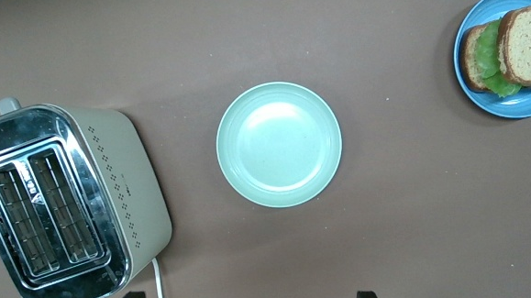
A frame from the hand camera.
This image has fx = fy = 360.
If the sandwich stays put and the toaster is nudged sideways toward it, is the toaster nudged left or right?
right
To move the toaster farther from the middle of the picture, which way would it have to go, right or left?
left
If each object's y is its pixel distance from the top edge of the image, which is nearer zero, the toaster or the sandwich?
the sandwich
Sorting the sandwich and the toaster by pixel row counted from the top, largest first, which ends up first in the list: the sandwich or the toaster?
the toaster
